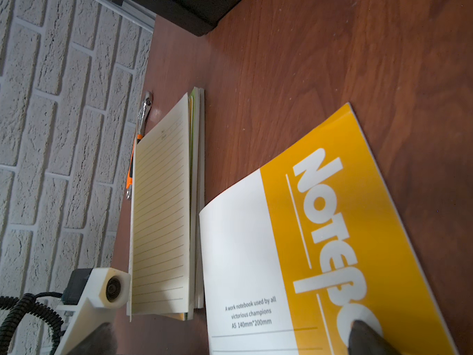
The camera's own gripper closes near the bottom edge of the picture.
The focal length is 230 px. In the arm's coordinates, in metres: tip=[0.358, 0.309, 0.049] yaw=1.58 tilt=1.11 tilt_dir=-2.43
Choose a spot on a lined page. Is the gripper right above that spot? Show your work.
Lined page: at (160, 215)
Where the gripper would land: (298, 324)
Error right in the picture ≈ -0.149 m
Error up in the picture ≈ 0.078 m
Picture right, in the arm's axes = (cos(yaw), sin(yaw)) = (cos(1.58), sin(1.58)) = (-0.009, 1.000)
Picture up, in the arm's axes = (-sin(yaw), cos(yaw)) = (-1.000, -0.009)
Move = error right × picture right + error up × picture up = -0.149 × (-0.009, 1.000) + 0.078 × (-1.000, -0.009) = (-0.077, -0.150) m
New position = tip + move = (0.358, 0.309) + (-0.077, -0.150) = (0.281, 0.159) m
Length of the move = √((-0.077)² + (-0.150)²) = 0.169 m
Lined up (within 0.02 m)? 0.169 ≥ 0.02, so no
